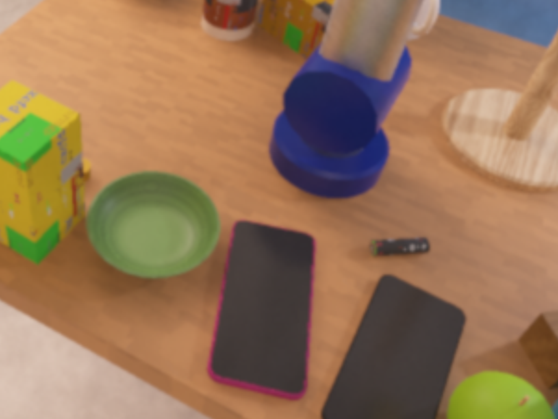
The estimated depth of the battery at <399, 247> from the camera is 613 mm.
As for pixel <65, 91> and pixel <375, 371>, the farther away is pixel <65, 91>.
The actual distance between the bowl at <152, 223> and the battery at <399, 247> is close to 218 mm.
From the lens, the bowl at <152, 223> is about 588 mm away.
